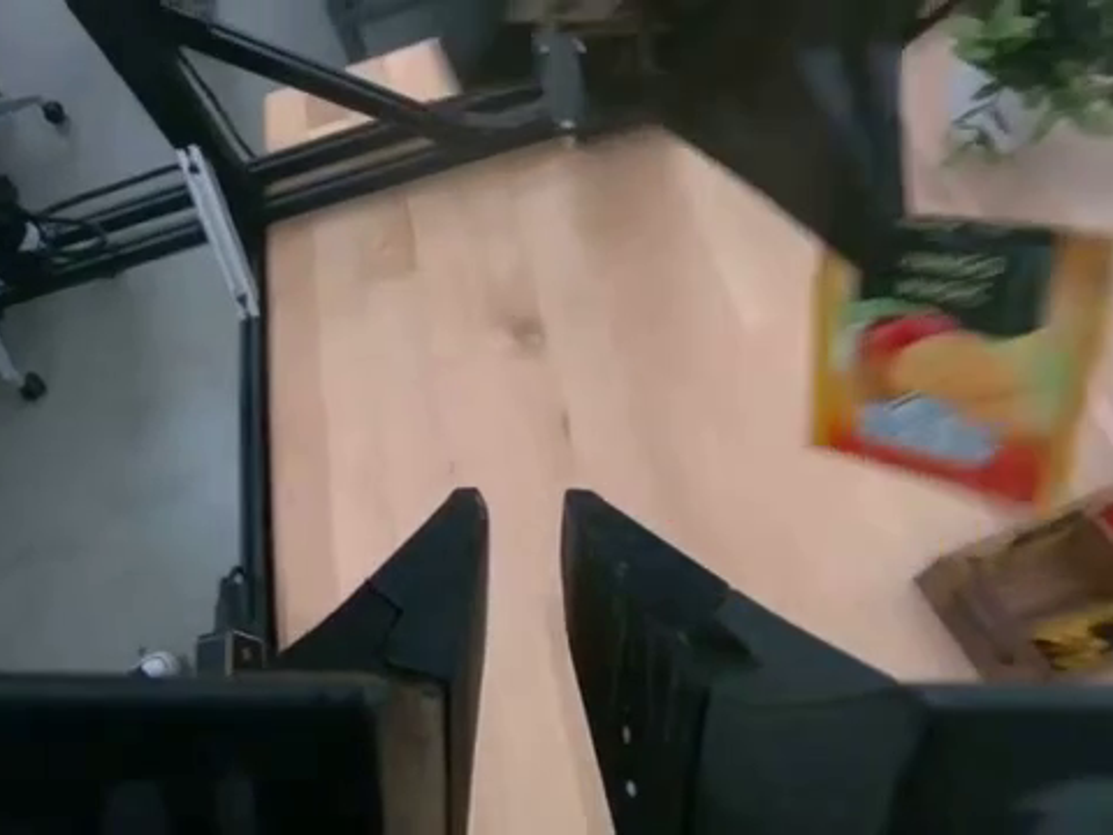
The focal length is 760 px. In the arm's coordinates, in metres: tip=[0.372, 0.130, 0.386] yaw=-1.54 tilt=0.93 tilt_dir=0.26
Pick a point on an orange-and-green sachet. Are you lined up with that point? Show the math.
Orange-and-green sachet: pixel (963, 353)
Spot straight below the gripper: (670, 779)
Gap right in the image ≈ 0.095 m
Gap up in the image ≈ 0.066 m
Image right, in the arm's axes = (cos(yaw), sin(yaw)) = (cos(-1.54), sin(-1.54)) = (0.031, -1.000)
Image up, in the arm's axes = (-sin(yaw), cos(yaw)) = (1.000, 0.031)
Move = gap right × image right + gap up × image up = 0.095 × (0.031, -1.000) + 0.066 × (1.000, 0.031) = (0.069, -0.093) m
Goal = tip + move = (0.372, 0.130) + (0.069, -0.093) = (0.441, 0.037) m
Length of the move = √(0.069² + (-0.093)²) = 0.116 m
Lined up (within 0.02 m)? 0.116 ≥ 0.02, so no
